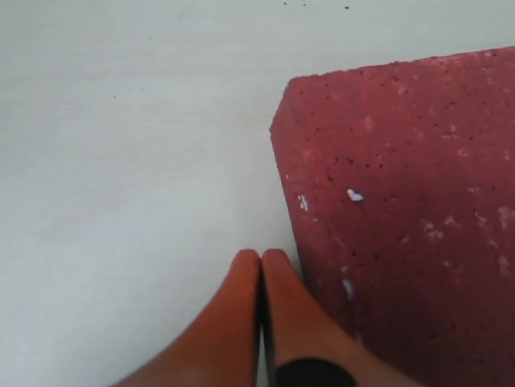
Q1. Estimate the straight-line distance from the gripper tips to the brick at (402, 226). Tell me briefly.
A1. The Euclidean distance from the gripper fingertips to the brick at (402, 226) is 44 millimetres.

